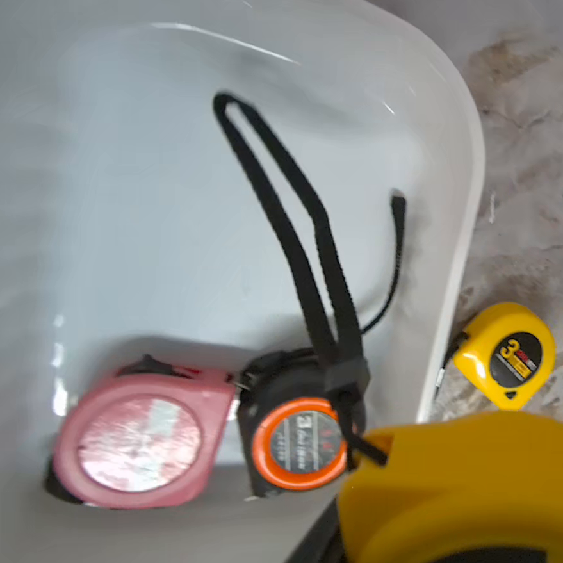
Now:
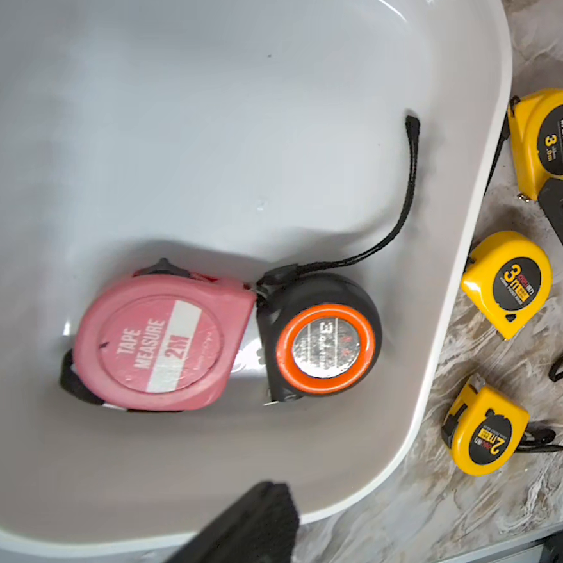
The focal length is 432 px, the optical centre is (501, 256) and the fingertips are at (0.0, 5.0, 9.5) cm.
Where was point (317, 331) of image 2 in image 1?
[294, 426]
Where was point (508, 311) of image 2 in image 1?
[507, 388]
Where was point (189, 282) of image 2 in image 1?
[169, 379]
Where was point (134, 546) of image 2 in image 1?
out of view
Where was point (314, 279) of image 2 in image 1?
[295, 369]
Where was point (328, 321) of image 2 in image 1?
[306, 414]
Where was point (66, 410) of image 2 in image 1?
[51, 509]
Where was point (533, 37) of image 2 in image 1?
[526, 104]
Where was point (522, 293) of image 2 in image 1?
[522, 368]
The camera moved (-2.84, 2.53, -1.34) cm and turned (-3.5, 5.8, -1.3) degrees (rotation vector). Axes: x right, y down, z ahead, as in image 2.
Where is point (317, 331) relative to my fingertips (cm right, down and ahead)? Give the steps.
Same point in image 1: (294, 426)
Lens distortion: small
Corrected for the turn = (294, 426) rotated by (3.5, -5.8, 1.3) degrees = (239, 399)
Disparity in x = 239 - 317 = -78 px
Pixels from centre = 239 - 501 = -262 px
Depth = (focal length * move right - pixels from centre * move ahead) / disparity = (432 * (-2.84) - (-262) * (-1.34)) / (-78) = (-1226.88 - 351.08) / (-78) = -1577.96 / (-78) = 20.2 cm
Right of the camera: about -8.7 cm
Down from the camera: about 3.3 cm
Offset = (right, down, depth) - fingertips = (-8.7, 3.3, 20.2) - (0.0, 5.0, 9.5) = (-8.7, -1.7, 10.7) cm
Is that point where the fingertips would close? no
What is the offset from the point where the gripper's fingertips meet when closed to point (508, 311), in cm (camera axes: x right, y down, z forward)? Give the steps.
Same point in image 1: (507, 388)
Lens distortion: small, but non-square pixels can throw off triangulation
Depth: about 27.6 cm
Right of the camera: about 0.4 cm
Down from the camera: about 3.3 cm
Offset = (right, down, depth) - fingertips = (0.4, 3.3, 27.6) - (0.0, 5.0, 9.5) = (0.4, -1.7, 18.1) cm
Is that point where the fingertips would close? no
